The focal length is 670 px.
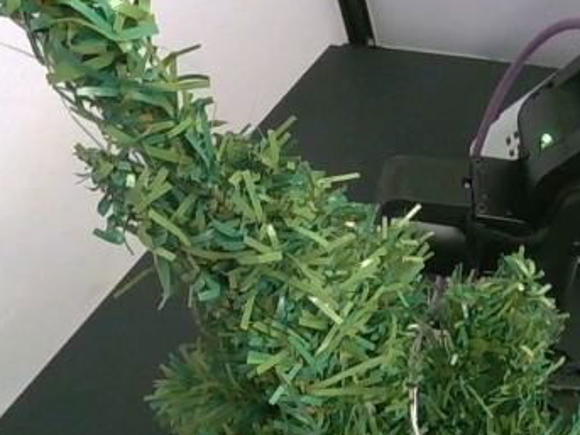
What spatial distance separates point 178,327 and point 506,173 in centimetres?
42.9

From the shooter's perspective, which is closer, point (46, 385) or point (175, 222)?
point (175, 222)

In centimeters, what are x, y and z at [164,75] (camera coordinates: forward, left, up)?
(12.3, 2.3, 2.6)

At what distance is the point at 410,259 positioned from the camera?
0.751 ft

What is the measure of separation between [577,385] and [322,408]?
29.7cm

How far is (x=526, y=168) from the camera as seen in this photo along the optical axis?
1.160 ft

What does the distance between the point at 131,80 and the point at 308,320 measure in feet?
0.249

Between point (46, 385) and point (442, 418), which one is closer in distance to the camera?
point (442, 418)

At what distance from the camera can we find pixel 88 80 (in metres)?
0.115

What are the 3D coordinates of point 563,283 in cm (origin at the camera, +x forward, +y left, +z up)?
(37.3, -15.5, -3.7)

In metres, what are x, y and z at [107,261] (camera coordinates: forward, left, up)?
(0.757, 0.208, -0.050)

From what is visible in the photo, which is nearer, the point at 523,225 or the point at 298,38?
the point at 523,225

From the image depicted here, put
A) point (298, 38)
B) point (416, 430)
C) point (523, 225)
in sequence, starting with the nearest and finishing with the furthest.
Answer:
point (416, 430)
point (523, 225)
point (298, 38)

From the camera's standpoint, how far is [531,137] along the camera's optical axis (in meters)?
0.354

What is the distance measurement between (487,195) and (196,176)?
26.4 centimetres

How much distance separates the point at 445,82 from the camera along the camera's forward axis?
85.6 cm

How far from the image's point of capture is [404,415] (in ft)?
0.736

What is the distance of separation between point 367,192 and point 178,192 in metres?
0.630

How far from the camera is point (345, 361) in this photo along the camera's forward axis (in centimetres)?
18.3

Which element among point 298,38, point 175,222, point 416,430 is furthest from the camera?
point 298,38

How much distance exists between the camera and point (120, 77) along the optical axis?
0.116 m

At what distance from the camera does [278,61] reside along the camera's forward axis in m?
0.918

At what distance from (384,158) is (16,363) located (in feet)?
1.537
